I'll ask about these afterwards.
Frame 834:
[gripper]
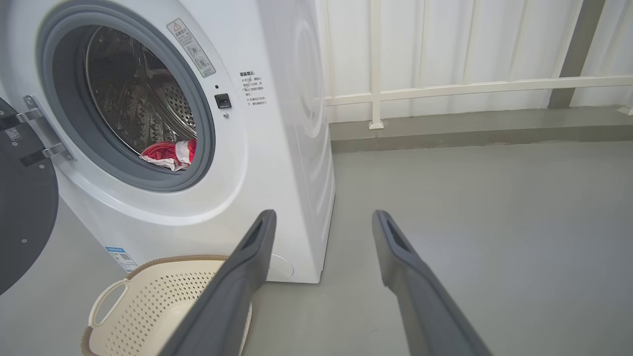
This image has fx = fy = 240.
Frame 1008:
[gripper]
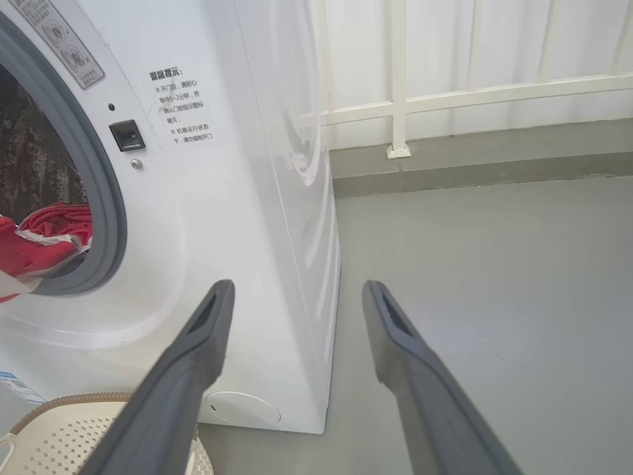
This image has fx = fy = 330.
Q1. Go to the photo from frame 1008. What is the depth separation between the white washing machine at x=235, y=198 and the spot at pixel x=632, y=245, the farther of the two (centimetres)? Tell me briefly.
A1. Just about 43.8 cm.

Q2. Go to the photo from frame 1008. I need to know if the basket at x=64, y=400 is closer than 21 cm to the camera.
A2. no

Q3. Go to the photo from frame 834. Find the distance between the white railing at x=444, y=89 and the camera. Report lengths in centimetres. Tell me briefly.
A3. About 102.7 cm.

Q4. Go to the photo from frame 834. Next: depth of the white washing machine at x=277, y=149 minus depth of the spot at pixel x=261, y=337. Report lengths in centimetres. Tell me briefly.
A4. Around -11.3 cm, I think.

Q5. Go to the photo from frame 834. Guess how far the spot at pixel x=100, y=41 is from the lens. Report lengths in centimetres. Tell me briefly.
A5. Roughly 44.0 cm.

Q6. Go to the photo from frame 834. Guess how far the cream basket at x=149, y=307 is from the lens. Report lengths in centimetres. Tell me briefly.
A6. 53.7 cm.

